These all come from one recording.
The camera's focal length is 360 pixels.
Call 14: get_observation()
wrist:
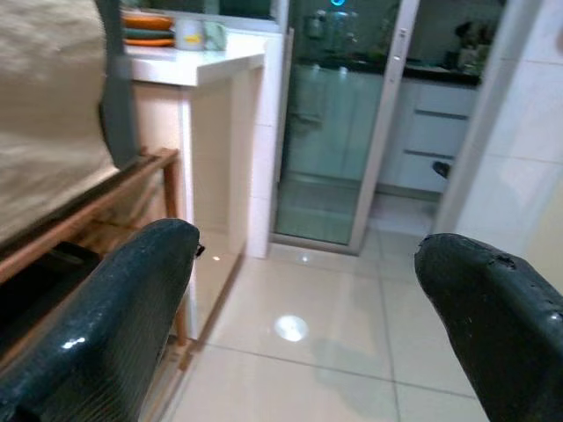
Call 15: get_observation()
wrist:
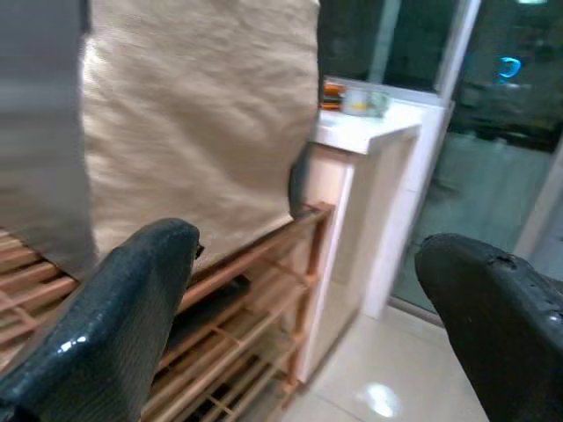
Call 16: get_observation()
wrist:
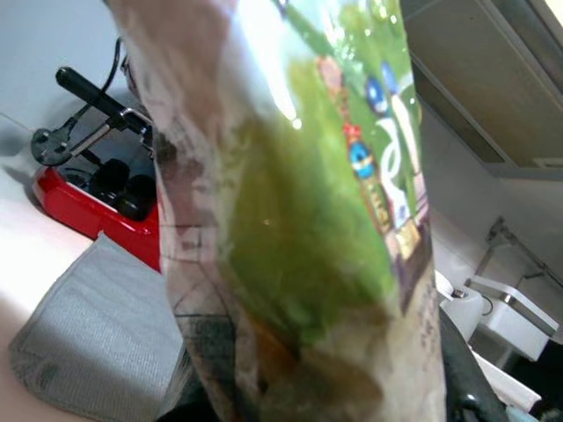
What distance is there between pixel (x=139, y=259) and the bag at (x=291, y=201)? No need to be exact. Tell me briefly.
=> approx 434 mm
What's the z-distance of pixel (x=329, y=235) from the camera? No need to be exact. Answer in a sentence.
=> It's about 53 mm away.
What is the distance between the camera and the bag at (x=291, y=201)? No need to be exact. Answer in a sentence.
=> It's about 52 mm away.
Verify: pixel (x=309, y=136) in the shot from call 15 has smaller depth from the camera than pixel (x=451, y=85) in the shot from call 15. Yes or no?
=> Yes.
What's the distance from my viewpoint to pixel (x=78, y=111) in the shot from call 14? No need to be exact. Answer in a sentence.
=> I'd estimate 443 mm.
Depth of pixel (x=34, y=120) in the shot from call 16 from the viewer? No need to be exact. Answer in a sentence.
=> I'd say 570 mm.
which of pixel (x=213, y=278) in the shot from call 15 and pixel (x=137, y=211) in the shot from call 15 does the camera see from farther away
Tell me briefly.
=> Probably pixel (x=213, y=278) in the shot from call 15.
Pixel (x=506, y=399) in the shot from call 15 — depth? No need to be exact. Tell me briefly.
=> Approximately 70 mm.
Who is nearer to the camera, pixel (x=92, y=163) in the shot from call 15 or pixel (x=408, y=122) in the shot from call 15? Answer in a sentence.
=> Pixel (x=92, y=163) in the shot from call 15 is closer to the camera.
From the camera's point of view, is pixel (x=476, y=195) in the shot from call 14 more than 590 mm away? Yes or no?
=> Yes.
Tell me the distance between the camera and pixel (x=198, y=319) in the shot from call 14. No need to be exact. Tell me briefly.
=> 932 mm.
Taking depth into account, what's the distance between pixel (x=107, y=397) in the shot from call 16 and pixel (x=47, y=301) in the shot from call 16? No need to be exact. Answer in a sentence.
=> It comes to 94 mm.
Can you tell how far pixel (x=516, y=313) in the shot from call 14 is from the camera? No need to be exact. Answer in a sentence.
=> It's 65 mm away.
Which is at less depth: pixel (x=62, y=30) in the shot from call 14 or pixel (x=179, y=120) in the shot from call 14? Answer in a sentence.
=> Pixel (x=62, y=30) in the shot from call 14 is closer.
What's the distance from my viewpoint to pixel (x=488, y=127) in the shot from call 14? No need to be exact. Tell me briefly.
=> Roughly 1075 mm from the viewpoint.
